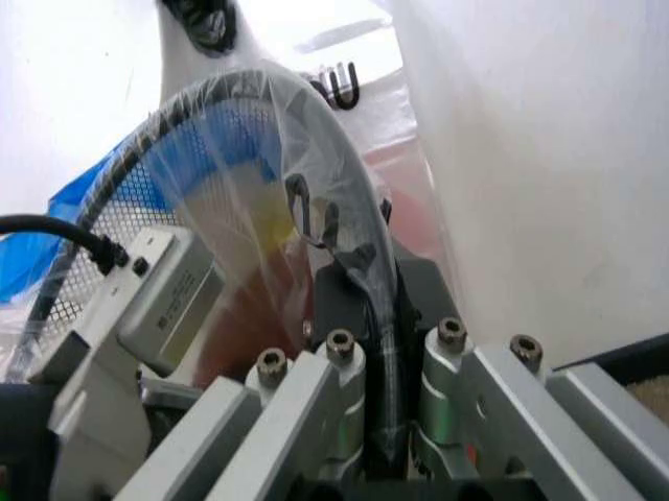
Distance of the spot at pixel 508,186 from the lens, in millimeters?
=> 375
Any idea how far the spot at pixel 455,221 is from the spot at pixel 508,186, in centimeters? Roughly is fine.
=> 6
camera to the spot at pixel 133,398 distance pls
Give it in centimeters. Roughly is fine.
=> 13
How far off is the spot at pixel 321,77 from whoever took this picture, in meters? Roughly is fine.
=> 0.31
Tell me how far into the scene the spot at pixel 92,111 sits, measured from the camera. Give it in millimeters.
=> 391
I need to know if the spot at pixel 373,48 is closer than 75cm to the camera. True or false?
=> true
